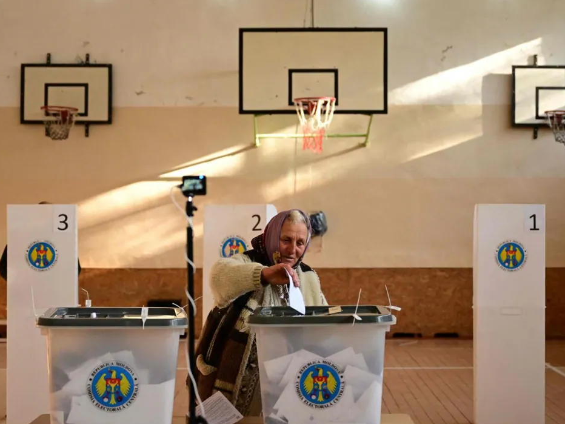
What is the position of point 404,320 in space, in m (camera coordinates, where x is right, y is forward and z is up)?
(1.39, 8.40, -1.23)

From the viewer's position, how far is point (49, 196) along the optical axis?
836 cm

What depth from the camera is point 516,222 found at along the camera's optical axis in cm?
486

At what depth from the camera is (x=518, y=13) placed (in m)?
8.34

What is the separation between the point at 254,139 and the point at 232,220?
9.02 ft

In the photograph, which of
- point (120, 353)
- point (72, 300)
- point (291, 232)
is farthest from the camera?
point (72, 300)

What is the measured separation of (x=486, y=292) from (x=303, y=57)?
3.61 metres

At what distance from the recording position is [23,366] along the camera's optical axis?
476 centimetres

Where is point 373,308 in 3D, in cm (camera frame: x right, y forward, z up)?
(25, 206, -27)

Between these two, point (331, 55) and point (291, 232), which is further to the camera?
point (331, 55)

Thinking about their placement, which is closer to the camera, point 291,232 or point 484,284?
point 291,232

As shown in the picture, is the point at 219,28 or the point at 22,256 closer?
the point at 22,256

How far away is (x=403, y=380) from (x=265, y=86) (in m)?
3.22

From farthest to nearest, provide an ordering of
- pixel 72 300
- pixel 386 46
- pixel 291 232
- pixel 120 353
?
pixel 386 46
pixel 72 300
pixel 291 232
pixel 120 353

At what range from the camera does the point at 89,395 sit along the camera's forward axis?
6.04 feet

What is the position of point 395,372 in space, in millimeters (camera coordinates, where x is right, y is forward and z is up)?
(1007, 6603, -1430)

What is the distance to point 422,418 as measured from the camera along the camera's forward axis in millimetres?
5121

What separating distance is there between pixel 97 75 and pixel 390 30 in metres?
3.34

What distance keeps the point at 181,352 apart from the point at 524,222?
325 cm

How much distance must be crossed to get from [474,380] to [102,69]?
17.9 feet

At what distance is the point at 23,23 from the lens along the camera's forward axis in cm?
831

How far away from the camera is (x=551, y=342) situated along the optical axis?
821 centimetres

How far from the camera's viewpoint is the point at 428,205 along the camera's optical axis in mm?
8373
